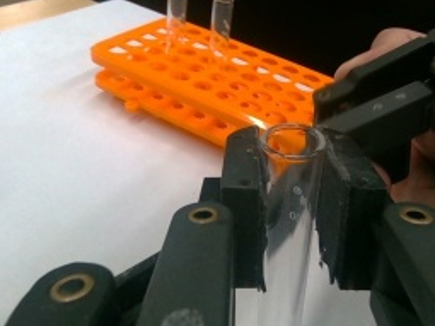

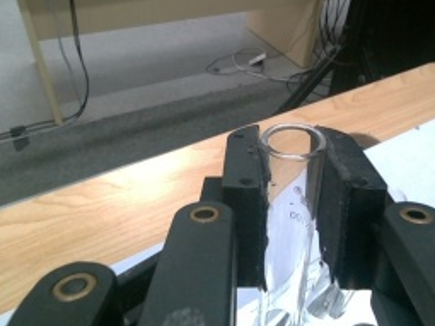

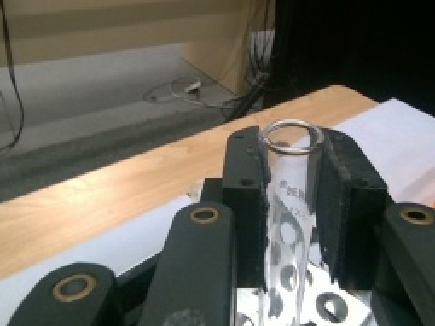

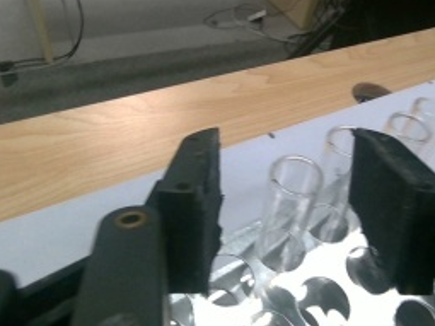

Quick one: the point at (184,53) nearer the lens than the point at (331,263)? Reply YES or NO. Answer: NO
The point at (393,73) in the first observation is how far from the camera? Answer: Estimated at 0.152m.
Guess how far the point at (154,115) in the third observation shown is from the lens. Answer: About 1.775m from the camera.
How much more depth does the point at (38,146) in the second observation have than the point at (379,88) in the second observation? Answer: The gap is 0.947m.
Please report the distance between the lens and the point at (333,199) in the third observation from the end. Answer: Estimated at 0.083m.
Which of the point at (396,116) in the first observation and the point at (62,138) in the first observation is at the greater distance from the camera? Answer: the point at (62,138) in the first observation
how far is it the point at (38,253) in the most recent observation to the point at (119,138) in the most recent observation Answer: approx 0.111m
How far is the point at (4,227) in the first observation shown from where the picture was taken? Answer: 0.240m or so.
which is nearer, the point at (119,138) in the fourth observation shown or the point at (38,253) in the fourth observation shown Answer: The point at (38,253) in the fourth observation shown is nearer the lens.
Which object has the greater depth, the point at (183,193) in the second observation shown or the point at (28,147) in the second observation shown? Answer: The point at (28,147) in the second observation shown is the farther one.
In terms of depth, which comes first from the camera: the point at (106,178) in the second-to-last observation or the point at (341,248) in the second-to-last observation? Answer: The nearer one is the point at (341,248) in the second-to-last observation.
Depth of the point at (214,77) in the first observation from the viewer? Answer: Around 0.327m.
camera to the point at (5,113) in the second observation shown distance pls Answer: Depth: 1.534m.
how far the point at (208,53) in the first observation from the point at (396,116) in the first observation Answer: That's roughly 0.250m.
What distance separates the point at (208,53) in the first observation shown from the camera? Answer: 0.354m or so.
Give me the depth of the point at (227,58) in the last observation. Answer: It's about 1.565m away.
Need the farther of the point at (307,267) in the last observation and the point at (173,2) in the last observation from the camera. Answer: I think the point at (173,2) in the last observation.
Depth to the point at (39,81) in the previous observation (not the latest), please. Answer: I'd say 1.970m.
